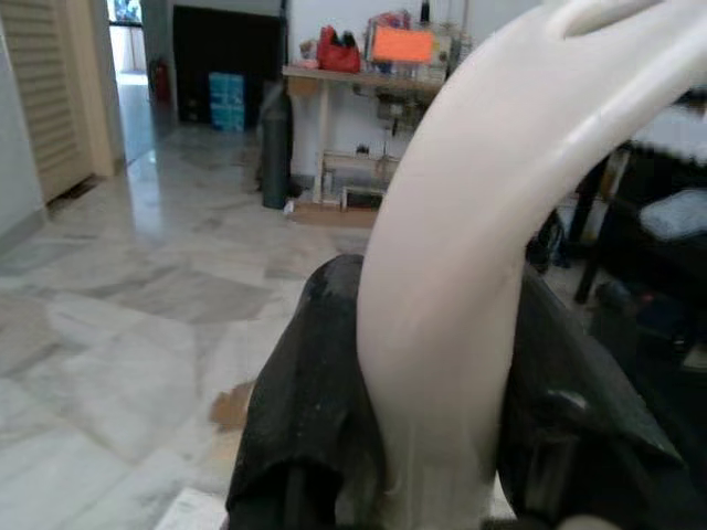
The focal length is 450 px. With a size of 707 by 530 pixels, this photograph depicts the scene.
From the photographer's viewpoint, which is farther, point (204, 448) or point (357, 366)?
point (204, 448)

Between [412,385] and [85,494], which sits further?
[85,494]

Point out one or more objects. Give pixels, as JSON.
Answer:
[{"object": "cream dustpan handle", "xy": [476, 200]}]

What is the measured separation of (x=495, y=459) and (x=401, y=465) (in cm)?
1.4

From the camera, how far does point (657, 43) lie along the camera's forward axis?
2.31 inches

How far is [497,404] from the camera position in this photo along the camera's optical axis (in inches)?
2.40

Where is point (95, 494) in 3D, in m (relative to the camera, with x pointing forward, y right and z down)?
(0.874, -0.513, 0.465)

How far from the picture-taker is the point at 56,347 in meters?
1.21

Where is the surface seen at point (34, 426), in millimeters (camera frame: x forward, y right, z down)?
(984, -713, 373)

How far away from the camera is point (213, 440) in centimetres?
100.8

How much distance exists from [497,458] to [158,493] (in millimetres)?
1022

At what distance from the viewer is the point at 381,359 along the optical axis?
0.190 ft

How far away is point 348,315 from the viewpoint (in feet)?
0.22

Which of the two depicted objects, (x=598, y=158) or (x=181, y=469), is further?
(x=181, y=469)

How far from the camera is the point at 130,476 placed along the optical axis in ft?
2.99

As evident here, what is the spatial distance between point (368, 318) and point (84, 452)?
1132 millimetres

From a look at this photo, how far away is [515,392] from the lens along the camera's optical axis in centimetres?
6.2
